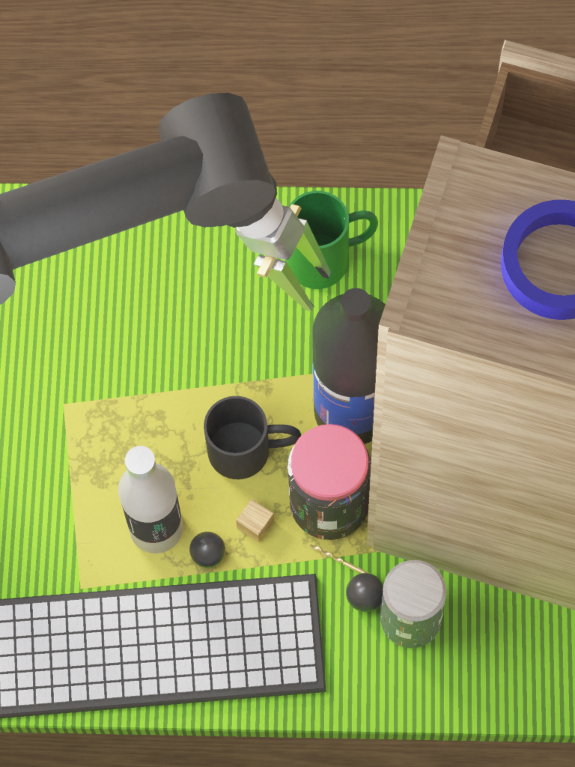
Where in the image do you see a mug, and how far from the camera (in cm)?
[242, 437], 250.4 cm

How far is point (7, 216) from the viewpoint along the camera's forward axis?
80.65 inches

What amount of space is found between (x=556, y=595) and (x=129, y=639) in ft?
1.523

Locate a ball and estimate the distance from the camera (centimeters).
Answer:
(364, 592), 239.8 centimeters

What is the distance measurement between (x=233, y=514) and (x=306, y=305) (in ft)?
0.856

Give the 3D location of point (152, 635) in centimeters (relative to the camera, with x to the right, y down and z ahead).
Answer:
(-14.6, 27.3, 241.1)

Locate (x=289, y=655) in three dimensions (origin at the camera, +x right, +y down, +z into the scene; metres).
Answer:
(0.002, 0.293, 2.400)

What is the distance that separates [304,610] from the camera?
2.418 m

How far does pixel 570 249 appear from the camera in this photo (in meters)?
1.887

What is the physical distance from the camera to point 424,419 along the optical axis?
6.659 feet

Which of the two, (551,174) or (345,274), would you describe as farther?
(345,274)

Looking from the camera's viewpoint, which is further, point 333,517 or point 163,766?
point 163,766

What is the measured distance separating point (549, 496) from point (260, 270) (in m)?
0.404

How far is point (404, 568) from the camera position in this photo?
232.4 centimetres

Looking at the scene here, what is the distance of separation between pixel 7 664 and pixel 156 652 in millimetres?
162

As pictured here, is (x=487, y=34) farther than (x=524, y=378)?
Yes

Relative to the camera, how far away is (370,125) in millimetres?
3612

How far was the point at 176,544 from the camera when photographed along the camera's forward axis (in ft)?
8.083

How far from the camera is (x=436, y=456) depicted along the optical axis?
2111mm
